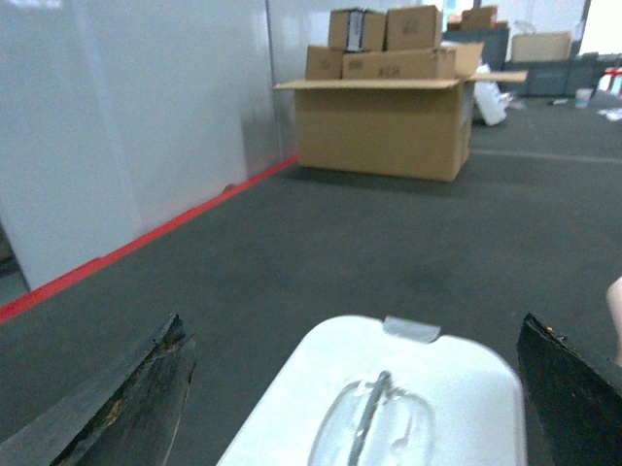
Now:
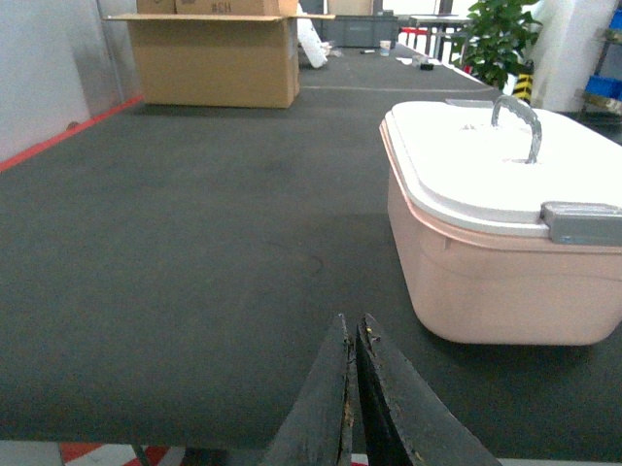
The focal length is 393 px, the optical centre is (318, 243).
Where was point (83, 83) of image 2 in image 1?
[245, 147]
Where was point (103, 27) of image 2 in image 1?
[273, 94]
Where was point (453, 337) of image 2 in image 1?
out of view
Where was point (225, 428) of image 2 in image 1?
out of view
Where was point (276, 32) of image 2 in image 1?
[449, 98]
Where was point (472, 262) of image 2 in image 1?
out of view
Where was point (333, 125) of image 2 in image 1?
[509, 213]
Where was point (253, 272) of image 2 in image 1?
out of view
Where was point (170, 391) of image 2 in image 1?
out of view
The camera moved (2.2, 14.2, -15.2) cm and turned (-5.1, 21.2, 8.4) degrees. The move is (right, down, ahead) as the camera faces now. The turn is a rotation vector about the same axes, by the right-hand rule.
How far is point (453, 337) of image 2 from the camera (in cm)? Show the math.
Match in image 1: out of view, so can't triangulate
Depth ≈ 36.3 cm
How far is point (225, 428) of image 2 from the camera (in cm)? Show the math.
Match in image 1: out of view, so can't triangulate
Depth ≈ 33.7 cm
